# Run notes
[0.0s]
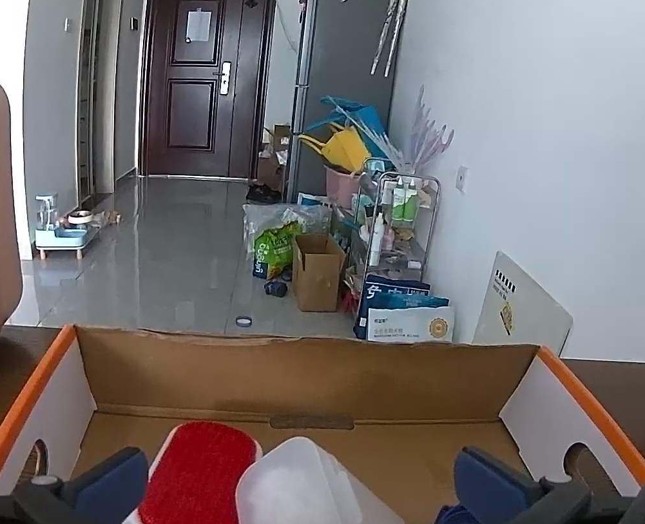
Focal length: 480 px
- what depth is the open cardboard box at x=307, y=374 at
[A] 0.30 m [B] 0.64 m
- [A]
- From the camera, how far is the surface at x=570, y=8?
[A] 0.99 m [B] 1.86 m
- [A]
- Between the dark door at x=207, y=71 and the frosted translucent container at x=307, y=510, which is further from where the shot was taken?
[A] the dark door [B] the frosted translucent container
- [A]
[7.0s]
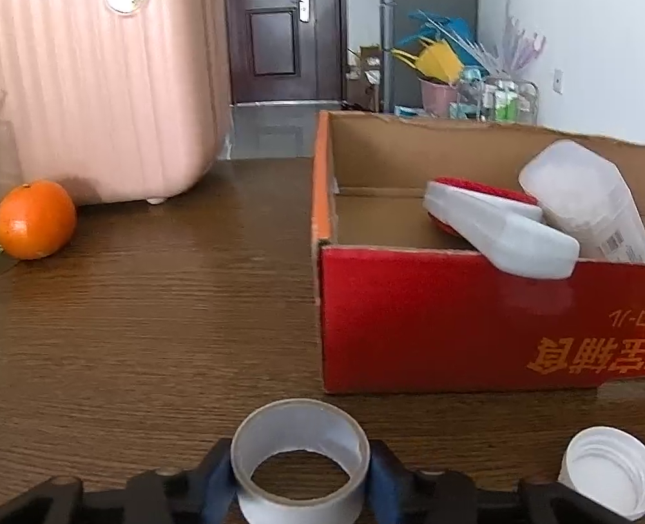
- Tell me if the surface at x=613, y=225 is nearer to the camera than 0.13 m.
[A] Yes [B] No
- [B]
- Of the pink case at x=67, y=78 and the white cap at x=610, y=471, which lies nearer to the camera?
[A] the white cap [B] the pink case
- [A]
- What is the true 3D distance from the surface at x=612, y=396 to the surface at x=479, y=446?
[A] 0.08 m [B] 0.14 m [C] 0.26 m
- [A]
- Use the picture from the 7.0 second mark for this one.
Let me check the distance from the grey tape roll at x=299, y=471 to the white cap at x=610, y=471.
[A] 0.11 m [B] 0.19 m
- [A]
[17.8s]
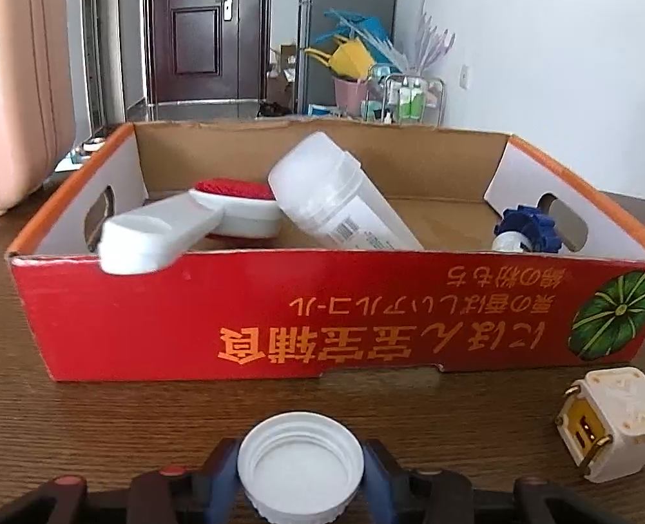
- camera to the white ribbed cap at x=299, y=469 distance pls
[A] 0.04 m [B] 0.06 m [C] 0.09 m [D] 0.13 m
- [D]
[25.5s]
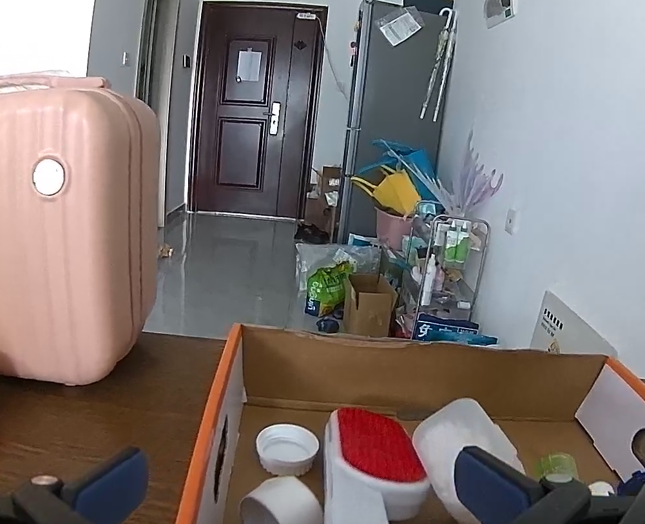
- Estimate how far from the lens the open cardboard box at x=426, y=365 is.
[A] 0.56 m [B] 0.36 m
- [B]
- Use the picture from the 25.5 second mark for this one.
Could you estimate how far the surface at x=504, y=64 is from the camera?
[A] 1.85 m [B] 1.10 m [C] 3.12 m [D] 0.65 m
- [A]
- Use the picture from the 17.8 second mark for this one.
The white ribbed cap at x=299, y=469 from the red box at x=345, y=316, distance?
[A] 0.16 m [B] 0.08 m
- [B]
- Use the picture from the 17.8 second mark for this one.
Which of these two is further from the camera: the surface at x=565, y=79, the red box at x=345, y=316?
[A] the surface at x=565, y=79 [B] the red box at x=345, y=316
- [A]
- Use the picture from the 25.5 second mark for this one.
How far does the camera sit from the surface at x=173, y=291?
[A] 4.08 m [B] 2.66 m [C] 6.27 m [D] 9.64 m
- [B]
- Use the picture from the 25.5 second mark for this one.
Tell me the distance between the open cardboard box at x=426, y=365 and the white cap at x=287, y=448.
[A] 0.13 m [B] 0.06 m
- [A]
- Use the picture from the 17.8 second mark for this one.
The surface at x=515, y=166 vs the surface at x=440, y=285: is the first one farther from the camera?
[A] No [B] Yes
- [B]
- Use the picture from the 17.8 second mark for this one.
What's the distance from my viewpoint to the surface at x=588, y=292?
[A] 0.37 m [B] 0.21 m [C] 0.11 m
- [B]
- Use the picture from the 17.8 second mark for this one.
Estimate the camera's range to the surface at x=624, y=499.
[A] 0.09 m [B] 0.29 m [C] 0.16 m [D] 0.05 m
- [C]
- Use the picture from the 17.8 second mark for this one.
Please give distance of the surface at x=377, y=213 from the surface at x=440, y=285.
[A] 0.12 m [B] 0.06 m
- [B]
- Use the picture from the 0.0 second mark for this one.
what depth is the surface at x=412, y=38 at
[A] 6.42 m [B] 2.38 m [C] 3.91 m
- [B]
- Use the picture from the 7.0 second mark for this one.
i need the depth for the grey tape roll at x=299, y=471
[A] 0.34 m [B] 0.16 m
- [B]
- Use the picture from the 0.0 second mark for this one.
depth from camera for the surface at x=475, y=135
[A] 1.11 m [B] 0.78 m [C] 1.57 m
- [C]
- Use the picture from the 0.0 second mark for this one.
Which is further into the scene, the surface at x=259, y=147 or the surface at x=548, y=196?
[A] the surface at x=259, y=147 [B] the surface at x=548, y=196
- [A]
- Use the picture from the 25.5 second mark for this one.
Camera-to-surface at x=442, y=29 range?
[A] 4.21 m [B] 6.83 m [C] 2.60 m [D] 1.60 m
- [C]
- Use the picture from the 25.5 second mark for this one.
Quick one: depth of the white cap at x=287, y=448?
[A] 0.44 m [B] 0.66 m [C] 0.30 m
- [C]
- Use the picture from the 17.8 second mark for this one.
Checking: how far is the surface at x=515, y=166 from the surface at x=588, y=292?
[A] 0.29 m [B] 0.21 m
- [B]
